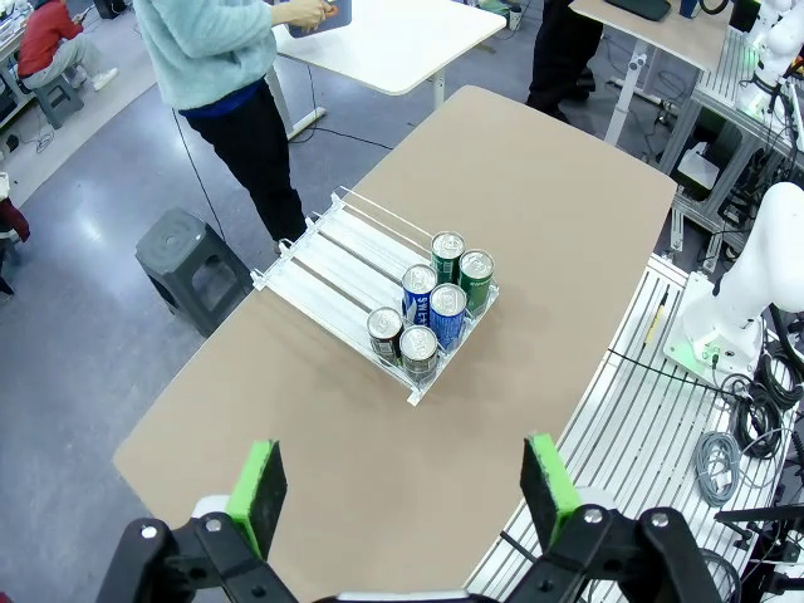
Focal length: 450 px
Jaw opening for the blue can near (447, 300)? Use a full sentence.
The estimated width of the blue can near (447, 300) is 4.7cm.
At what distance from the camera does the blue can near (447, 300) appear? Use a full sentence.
The blue can near (447, 300) appears at a camera distance of 62.8cm.
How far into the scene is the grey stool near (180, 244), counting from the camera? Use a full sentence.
The grey stool near (180, 244) is at a depth of 148.8cm.
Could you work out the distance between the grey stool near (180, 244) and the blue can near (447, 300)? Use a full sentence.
The segment joining the grey stool near (180, 244) and the blue can near (447, 300) has a length of 123.9cm.
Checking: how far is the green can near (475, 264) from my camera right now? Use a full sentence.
In this image, the depth of the green can near (475, 264) is roughly 65.4cm.
